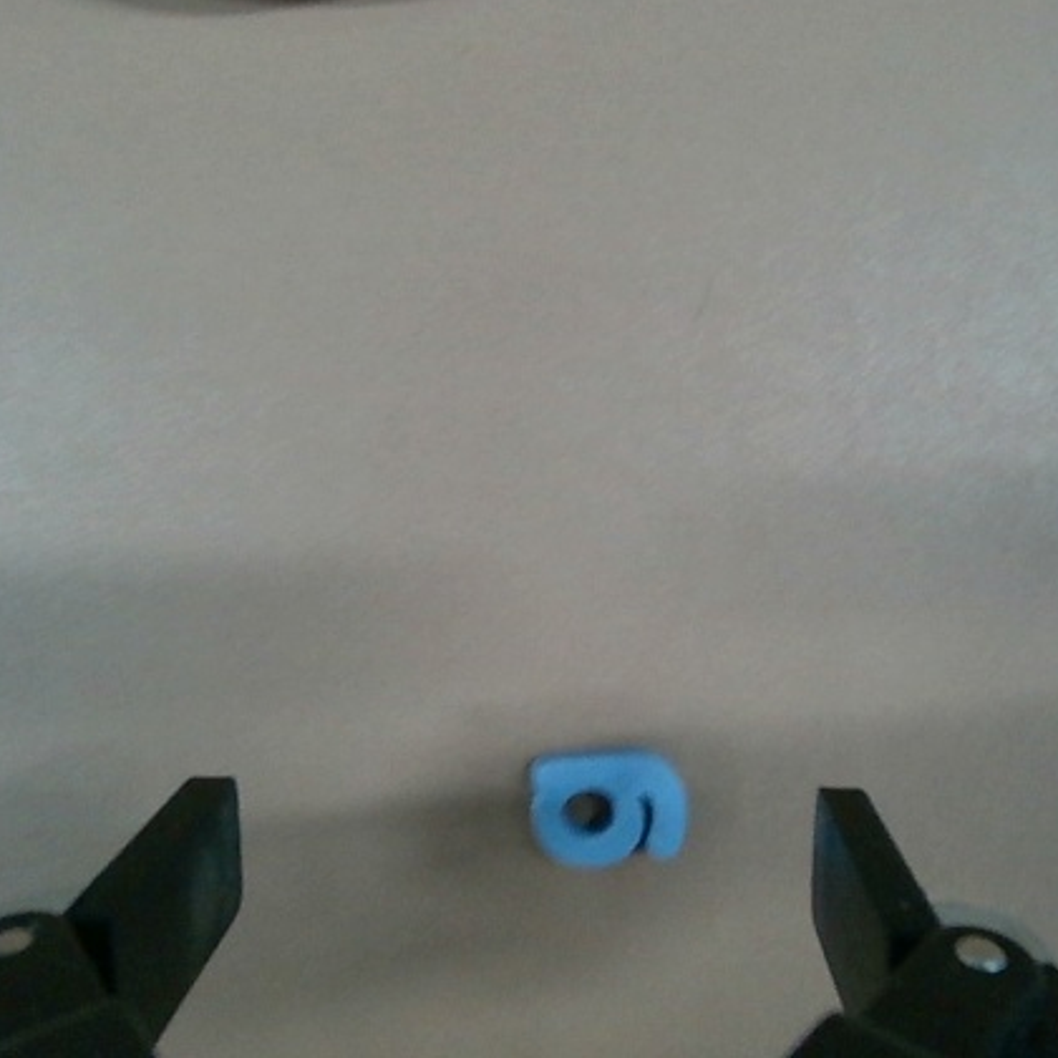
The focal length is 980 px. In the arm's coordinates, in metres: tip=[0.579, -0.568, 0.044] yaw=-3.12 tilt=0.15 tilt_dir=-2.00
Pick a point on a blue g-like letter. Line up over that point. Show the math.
Blue g-like letter: pixel (608, 812)
Going straight down, the gripper lands at: (528, 762)
Offset right in the picture: about 0.017 m
Offset up in the picture: about -0.010 m
Picture right, in the arm's axes = (cos(yaw), sin(yaw)) = (cos(-3.12), sin(-3.12)) = (-1.000, -0.022)
Picture up, in the arm's axes = (-sin(yaw), cos(yaw)) = (0.022, -1.000)
Move = offset right * picture right + offset up * picture up = 0.017 * (-1.000, -0.022) + (-0.010) * (0.022, -1.000) = (-0.017, 0.010) m
New position = tip + move = (0.579, -0.568) + (-0.017, 0.010) = (0.562, -0.558) m
Distance to move = sqrt((-0.017)^2 + 0.010^2) = 0.01972 m
Lined up already (within 0.02 m)? 0.01972 < 0.02, so yes
